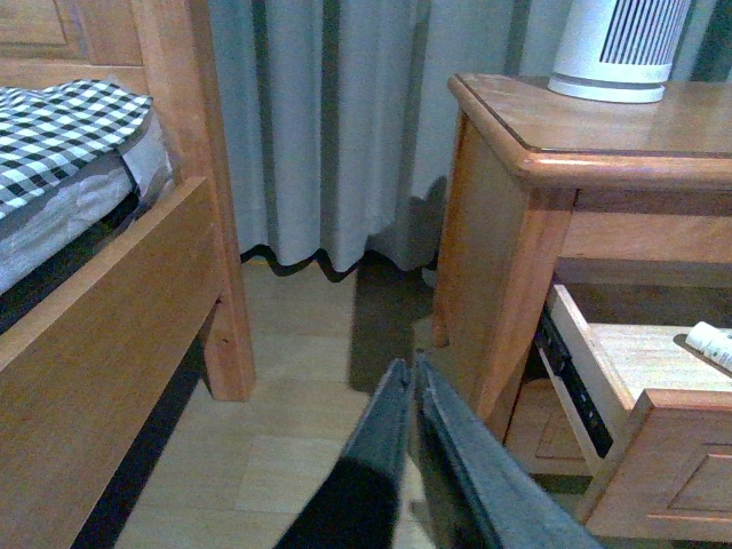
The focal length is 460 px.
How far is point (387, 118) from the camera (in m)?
0.917
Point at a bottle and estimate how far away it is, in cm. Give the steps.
Location: (711, 344)
Edges: (707, 357), (721, 332)
Span in the image = √((721 − 707)² + (357 − 332)²) = 29 px
Actual span ≈ 2.3 cm
Distance = focal length × actual span / span in the image = 460 × 2.3 / 29 = 36.5 cm
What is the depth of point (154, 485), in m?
0.627
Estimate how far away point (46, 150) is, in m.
0.334
